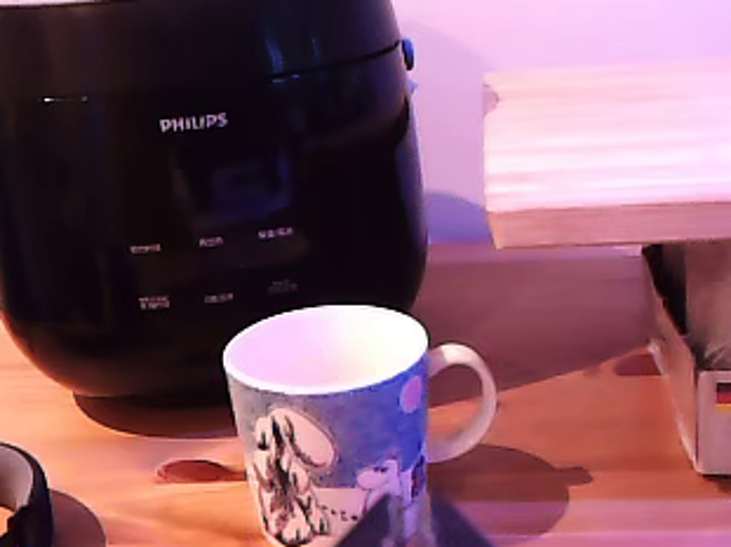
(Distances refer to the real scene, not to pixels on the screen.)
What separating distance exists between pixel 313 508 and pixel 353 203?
0.159 meters

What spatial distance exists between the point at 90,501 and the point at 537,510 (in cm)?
19.7

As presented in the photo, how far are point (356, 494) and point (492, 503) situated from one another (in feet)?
0.269

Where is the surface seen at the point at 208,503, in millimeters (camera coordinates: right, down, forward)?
(-69, 101, 465)

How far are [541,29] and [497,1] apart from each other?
3.5 cm

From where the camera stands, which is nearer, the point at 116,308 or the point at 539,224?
the point at 539,224

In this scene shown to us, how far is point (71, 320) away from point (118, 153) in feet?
0.284

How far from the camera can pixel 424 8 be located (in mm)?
702

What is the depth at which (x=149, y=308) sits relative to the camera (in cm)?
49.0

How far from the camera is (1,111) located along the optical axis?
471 mm

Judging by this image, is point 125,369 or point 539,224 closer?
point 539,224

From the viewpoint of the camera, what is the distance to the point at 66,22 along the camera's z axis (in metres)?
0.446

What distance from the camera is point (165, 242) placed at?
48.0 centimetres

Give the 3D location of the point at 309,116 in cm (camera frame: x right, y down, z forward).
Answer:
(-2.5, -7.1, 47.8)

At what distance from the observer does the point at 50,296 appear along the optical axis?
1.624ft

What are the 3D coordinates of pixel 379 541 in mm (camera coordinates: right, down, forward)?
(2, 29, 115)

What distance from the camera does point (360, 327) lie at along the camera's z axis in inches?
17.31

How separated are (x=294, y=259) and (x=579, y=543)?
18.0cm

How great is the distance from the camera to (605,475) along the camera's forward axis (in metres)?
0.473

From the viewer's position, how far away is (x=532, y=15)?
0.697 meters
